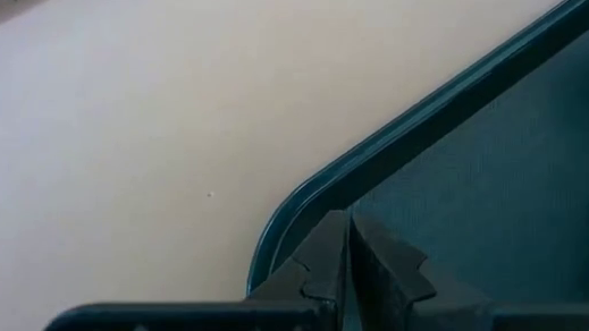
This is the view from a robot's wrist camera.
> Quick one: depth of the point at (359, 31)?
~221 millimetres
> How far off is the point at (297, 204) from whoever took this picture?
~196 millimetres
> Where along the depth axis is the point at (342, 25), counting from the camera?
~222 millimetres
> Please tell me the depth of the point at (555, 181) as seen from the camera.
~202 millimetres
